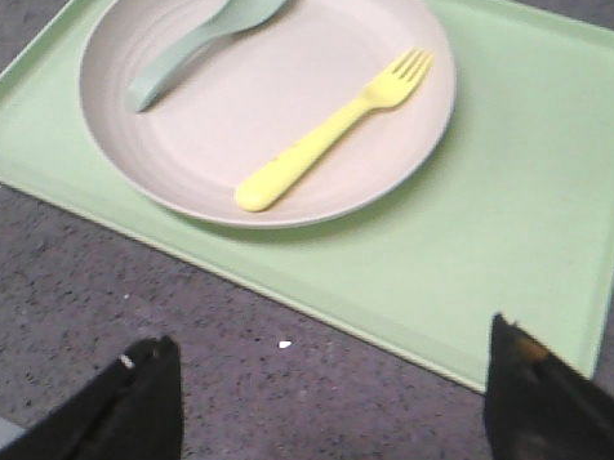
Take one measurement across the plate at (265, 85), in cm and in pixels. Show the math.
Physical size ≈ 22.2 cm
Opposite edges: (80, 91), (454, 80)
Size in pixels = √((454 - 80)² + (91 - 80)²) = 374 px
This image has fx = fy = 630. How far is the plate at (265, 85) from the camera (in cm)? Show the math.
Distance from the camera = focal length · physical size / size in pixels = 630 · 22.2 / 374 = 37.4 cm
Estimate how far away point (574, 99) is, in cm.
40.3
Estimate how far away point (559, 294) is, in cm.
33.7
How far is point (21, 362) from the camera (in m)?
0.32
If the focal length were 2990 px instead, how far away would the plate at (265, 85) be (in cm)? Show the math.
Distance from the camera = focal length · physical size / size in pixels = 2990 · 22.2 / 374 = 177.5 cm
